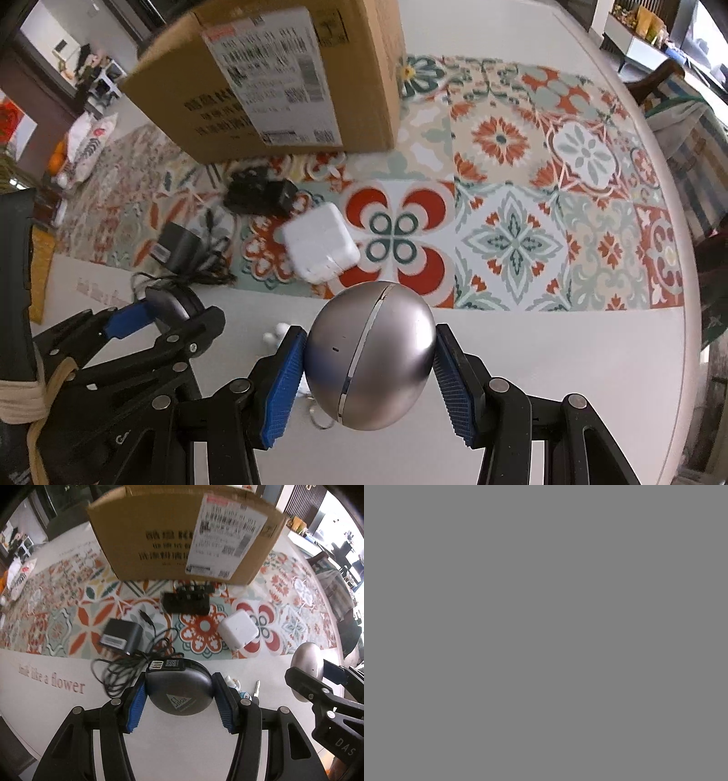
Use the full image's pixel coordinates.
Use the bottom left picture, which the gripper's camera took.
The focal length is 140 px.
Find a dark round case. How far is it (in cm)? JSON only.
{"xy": [179, 686], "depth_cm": 9.4}
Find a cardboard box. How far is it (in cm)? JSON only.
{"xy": [182, 530], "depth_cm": 12.6}
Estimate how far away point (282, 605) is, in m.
0.214
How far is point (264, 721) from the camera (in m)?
0.061
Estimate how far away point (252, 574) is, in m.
0.189
